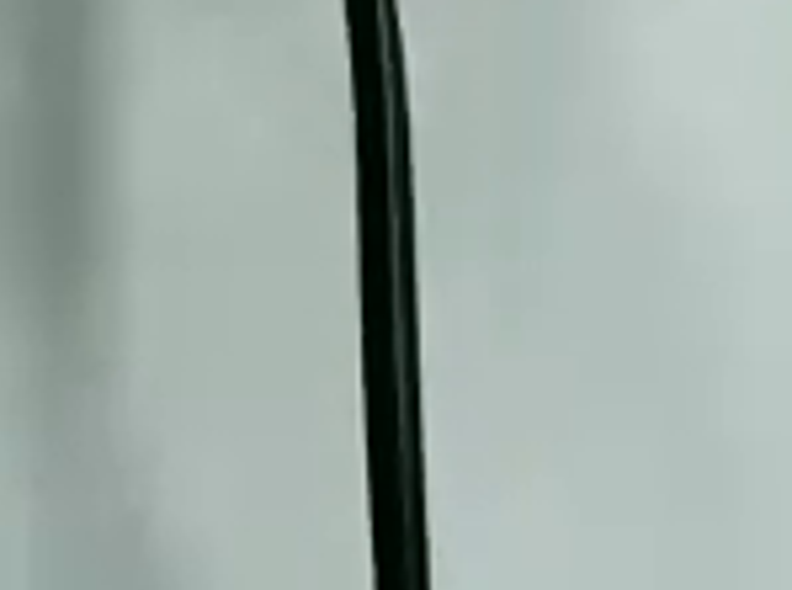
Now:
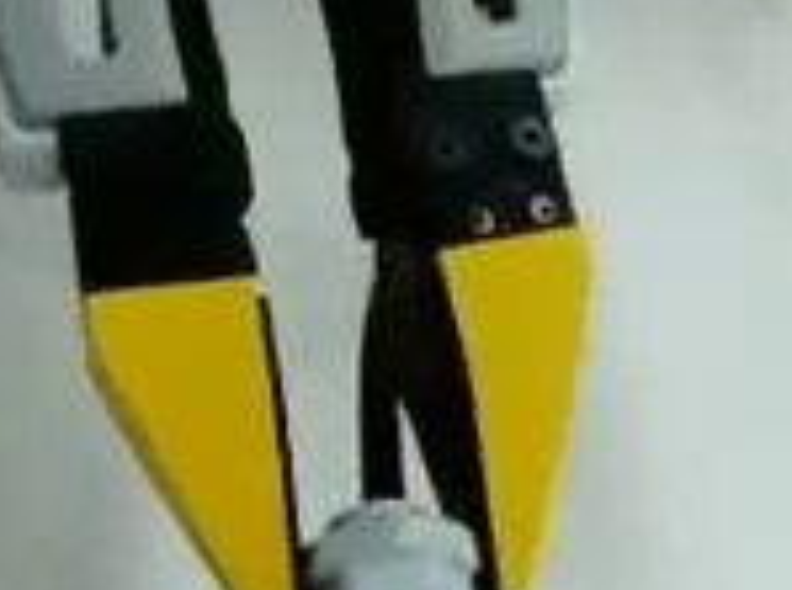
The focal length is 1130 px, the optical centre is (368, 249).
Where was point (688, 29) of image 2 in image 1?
out of view
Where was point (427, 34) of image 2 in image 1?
out of view
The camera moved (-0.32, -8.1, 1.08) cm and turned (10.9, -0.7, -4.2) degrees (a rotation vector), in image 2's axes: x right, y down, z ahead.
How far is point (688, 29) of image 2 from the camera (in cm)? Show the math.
Same point in image 1: out of view, so can't triangulate
Estimated depth ≈ 51.5 cm
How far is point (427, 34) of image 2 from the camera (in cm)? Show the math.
Same point in image 1: out of view, so can't triangulate
Estimated depth ≈ 14.7 cm
